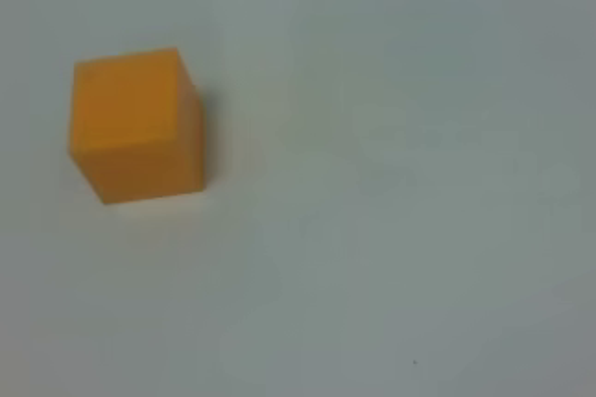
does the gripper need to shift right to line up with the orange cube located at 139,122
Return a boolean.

false

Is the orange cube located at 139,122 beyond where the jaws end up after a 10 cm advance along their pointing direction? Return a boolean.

true

